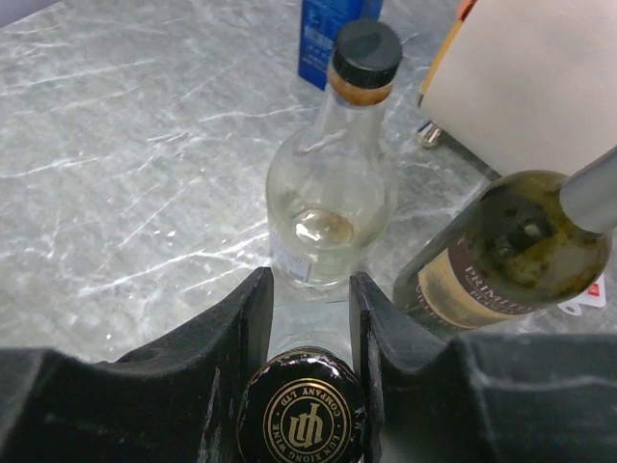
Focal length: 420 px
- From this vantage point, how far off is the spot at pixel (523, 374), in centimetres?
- Estimated at 3.2 cm.
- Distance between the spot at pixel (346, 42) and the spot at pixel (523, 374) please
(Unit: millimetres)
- Approximately 156 mm.
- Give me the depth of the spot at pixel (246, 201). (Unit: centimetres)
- The depth is 41.3 cm.
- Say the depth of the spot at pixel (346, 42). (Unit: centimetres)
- 16.3 cm or so.
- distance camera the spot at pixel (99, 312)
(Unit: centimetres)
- Looks like 36.8 cm.
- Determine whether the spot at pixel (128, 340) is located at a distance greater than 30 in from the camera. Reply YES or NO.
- NO
